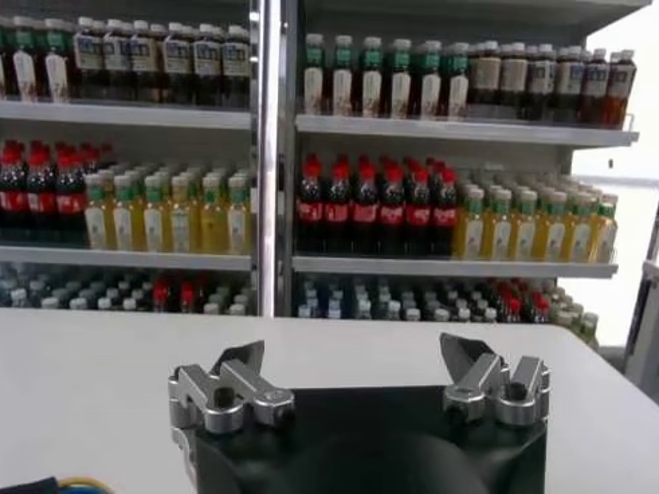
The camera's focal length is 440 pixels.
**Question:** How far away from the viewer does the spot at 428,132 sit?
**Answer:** 111.7 cm

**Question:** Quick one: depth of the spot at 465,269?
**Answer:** 117.5 cm

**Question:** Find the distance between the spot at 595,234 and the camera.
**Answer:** 118.8 cm

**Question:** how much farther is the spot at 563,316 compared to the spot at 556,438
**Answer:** 81.3 cm

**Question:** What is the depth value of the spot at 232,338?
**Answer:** 58.6 cm

